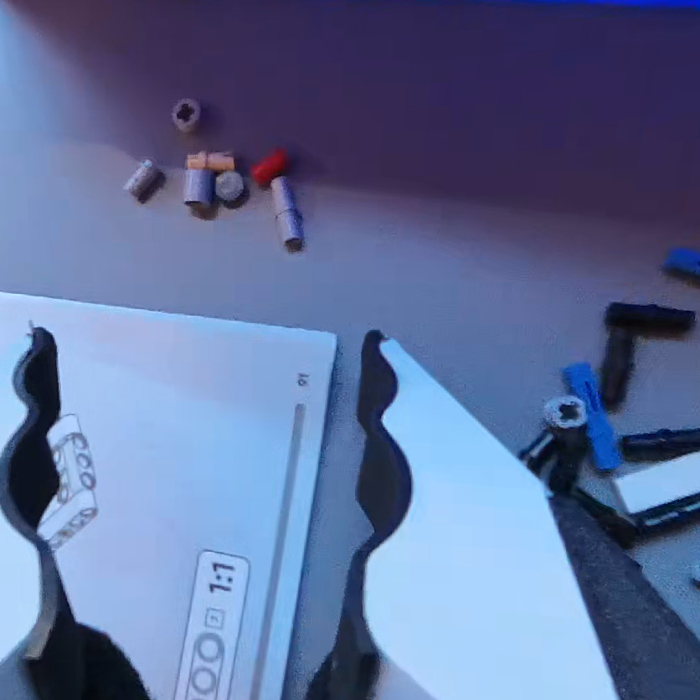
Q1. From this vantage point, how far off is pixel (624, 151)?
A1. approximately 17.4 centimetres

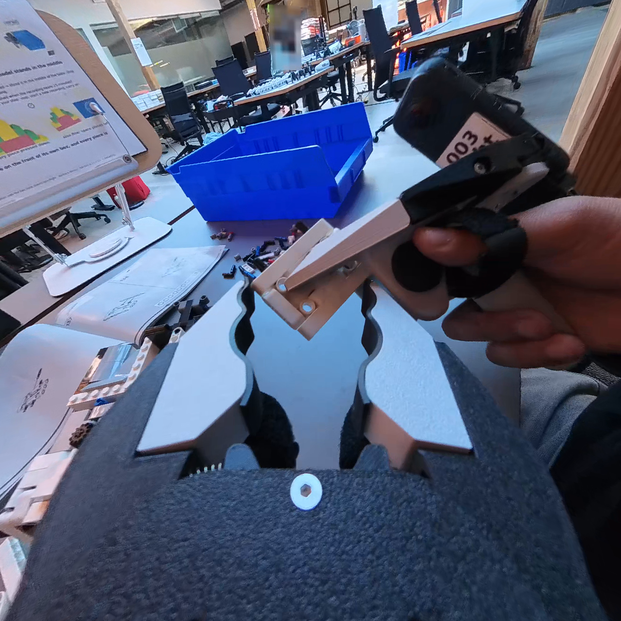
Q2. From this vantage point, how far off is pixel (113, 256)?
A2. approximately 48.0 centimetres

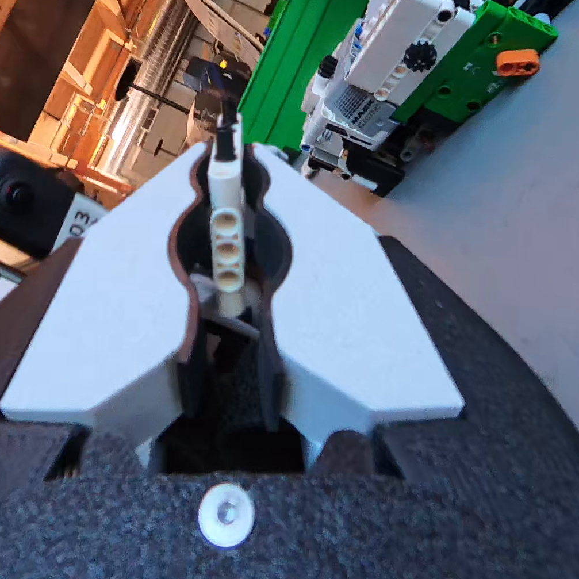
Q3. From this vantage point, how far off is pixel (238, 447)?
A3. approximately 20.2 centimetres

